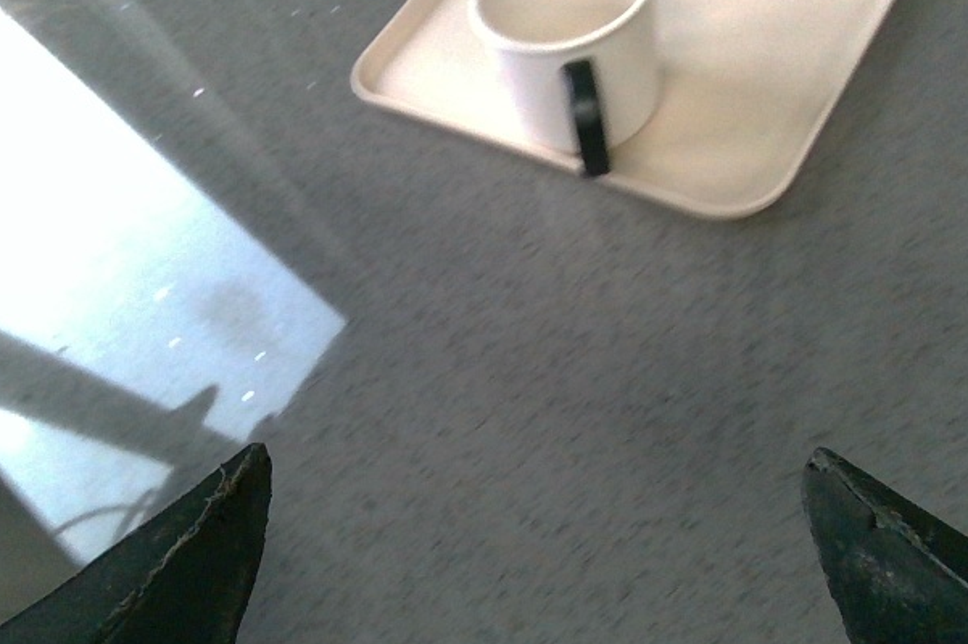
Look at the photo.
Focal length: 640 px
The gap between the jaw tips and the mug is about 31.2cm.
